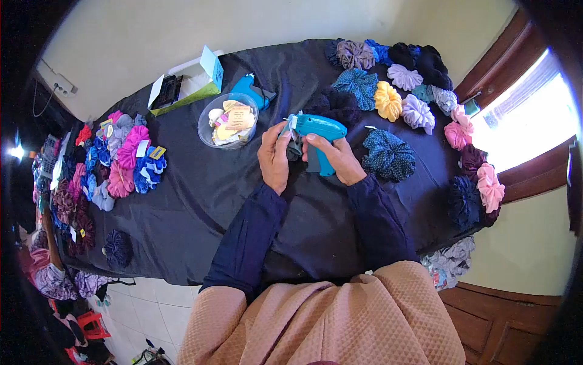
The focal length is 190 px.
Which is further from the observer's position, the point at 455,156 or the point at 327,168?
the point at 455,156

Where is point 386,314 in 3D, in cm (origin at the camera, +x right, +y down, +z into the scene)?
(11.5, 16.2, 17.8)

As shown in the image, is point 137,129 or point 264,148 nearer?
point 264,148

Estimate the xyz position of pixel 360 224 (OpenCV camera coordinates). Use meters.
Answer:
(0.133, 0.075, 0.368)

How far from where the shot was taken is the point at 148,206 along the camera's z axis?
397 mm

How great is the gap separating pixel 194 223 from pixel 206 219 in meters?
0.035

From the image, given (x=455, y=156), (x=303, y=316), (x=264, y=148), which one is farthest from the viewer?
(x=455, y=156)

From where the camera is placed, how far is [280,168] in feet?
1.093

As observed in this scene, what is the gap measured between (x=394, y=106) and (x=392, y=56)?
0.246m

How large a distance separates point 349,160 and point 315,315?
26.7 cm

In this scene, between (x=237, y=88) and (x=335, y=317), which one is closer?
(x=335, y=317)

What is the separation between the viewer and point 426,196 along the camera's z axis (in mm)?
394

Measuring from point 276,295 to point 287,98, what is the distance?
44.6 cm

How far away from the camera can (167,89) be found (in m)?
0.413

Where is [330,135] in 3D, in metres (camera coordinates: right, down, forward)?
(0.063, -0.097, 0.332)

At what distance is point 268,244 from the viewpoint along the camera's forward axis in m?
0.365

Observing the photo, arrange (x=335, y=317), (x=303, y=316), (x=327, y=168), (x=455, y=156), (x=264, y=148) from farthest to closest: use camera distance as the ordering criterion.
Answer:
(x=455, y=156), (x=327, y=168), (x=264, y=148), (x=303, y=316), (x=335, y=317)

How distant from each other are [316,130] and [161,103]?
0.481m

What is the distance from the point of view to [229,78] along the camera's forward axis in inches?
18.66

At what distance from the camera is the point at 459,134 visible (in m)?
0.400

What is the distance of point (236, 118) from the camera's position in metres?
0.412

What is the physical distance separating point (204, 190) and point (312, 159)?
257 millimetres

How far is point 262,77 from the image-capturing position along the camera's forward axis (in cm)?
46.3
